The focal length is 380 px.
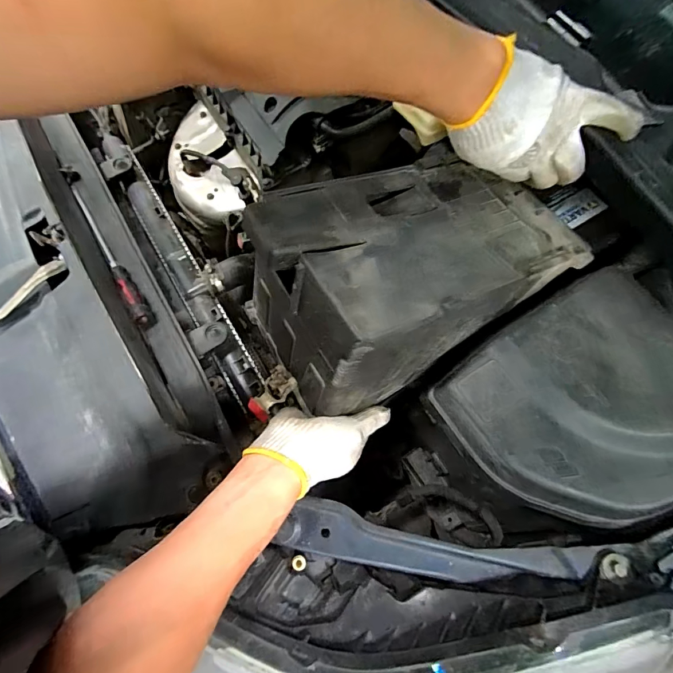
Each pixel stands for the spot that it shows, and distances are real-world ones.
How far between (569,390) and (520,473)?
93 millimetres

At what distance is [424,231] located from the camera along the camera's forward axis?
1.269ft

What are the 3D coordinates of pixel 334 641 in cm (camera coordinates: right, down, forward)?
(-0.2, 29.3, 36.8)

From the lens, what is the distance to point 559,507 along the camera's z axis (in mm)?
373

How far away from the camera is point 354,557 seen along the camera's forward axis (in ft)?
1.302

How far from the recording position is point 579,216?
0.460m

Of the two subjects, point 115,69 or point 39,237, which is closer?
point 115,69

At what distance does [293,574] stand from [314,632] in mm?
55

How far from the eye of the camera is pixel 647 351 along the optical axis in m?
0.376

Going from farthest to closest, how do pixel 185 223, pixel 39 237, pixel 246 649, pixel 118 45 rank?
1. pixel 185 223
2. pixel 39 237
3. pixel 246 649
4. pixel 118 45

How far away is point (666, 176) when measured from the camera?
1.191ft

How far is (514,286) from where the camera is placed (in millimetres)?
367

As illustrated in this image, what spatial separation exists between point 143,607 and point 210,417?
0.207 m

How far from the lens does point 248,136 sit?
0.583m

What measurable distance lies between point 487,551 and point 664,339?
26.4 centimetres

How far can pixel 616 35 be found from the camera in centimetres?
41.3

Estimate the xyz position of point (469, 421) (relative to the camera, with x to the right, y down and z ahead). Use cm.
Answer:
(13.3, 8.5, 39.0)

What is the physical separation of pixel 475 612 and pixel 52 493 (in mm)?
515

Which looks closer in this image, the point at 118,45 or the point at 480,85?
the point at 118,45

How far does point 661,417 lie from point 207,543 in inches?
16.48

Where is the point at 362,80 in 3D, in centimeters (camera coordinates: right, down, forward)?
(1.8, -17.6, 26.6)

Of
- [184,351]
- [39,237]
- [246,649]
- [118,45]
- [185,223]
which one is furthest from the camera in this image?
[185,223]
